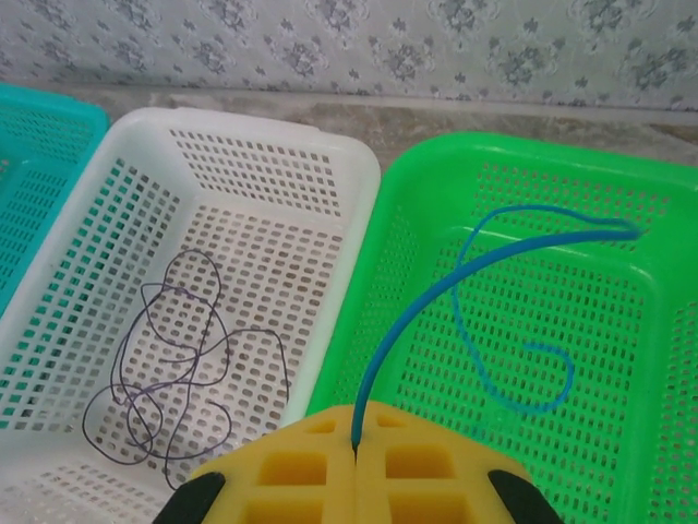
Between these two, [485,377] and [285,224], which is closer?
[485,377]

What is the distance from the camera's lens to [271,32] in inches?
17.30

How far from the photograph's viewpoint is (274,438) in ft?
0.24

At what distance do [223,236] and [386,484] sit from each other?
408 millimetres

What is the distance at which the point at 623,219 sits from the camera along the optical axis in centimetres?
31.7

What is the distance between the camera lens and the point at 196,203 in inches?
18.07

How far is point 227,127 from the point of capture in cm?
36.2

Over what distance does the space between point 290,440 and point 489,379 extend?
0.998 ft

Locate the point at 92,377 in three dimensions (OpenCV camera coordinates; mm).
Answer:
(-243, 108, 397)

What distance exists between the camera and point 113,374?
412 mm

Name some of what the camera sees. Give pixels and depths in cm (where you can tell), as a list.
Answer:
- thin blue cable [492, 258]
- green basket [414, 197]: 34.4 cm

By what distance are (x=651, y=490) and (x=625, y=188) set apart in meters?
0.21

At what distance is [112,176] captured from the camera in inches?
15.27

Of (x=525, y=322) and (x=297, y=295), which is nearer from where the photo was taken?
(x=525, y=322)

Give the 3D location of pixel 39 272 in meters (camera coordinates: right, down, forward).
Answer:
(-0.257, 0.008, 0.349)

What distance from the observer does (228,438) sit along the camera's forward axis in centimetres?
36.9

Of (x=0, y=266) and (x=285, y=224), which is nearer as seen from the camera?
(x=285, y=224)

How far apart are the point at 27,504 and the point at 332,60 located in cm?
47.4
